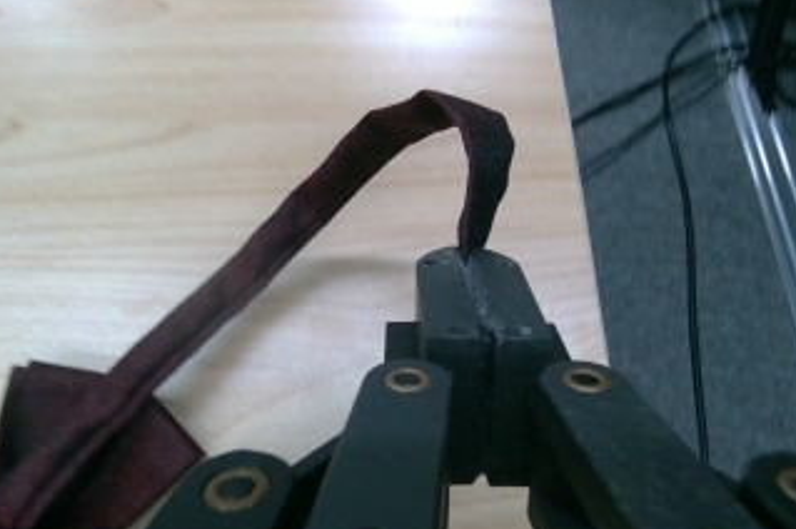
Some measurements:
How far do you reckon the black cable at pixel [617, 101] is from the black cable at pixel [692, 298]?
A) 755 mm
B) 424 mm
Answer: B
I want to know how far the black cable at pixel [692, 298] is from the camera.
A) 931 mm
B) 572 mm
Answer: A
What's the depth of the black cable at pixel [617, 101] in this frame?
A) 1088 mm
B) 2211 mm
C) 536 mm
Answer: A
